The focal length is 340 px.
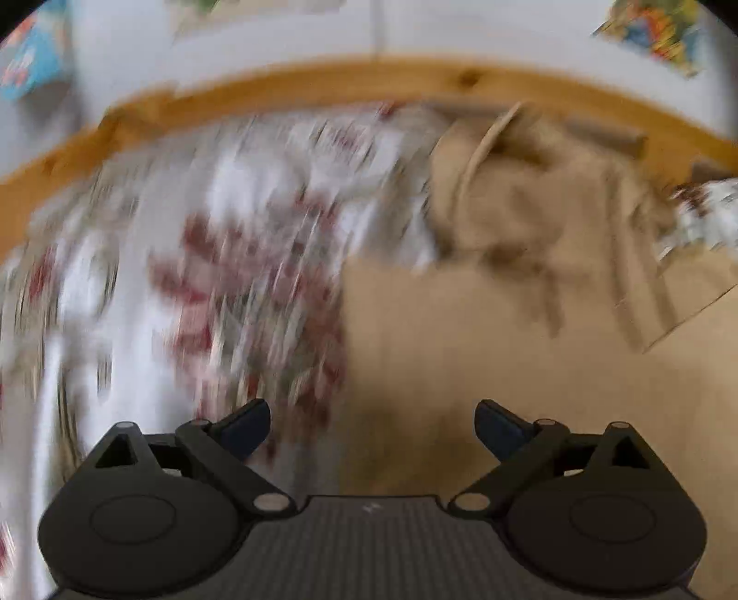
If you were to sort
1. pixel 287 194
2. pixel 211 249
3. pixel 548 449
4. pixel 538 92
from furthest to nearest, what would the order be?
pixel 538 92 → pixel 287 194 → pixel 211 249 → pixel 548 449

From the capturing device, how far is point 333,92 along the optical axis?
34.0cm

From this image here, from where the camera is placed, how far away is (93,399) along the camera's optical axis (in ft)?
0.424

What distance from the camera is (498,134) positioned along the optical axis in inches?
10.40

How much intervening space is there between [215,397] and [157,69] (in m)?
0.532

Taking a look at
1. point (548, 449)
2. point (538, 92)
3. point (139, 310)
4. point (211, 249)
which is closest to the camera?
point (548, 449)

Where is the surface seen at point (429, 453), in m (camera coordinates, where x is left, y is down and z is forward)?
(-0.031, 0.072, 0.171)

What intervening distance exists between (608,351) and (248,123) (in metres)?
0.375

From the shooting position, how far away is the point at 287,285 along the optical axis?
219 millimetres

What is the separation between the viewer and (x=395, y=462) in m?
0.172

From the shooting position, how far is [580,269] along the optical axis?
0.782 ft

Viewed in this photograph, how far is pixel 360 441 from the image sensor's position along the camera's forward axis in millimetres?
181

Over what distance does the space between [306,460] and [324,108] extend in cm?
35.8

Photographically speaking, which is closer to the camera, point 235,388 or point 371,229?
point 235,388

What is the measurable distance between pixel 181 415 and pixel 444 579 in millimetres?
163

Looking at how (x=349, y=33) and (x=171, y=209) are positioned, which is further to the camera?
(x=349, y=33)

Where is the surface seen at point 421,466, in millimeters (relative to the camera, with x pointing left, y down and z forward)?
(-26, 78, 168)

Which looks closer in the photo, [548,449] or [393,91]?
[548,449]

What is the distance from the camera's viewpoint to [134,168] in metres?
0.230

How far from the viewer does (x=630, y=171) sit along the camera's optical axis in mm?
298

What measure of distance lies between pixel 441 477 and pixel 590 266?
20.4cm

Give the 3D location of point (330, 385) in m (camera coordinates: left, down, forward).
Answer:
(0.026, 0.042, 0.212)

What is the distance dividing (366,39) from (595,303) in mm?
419
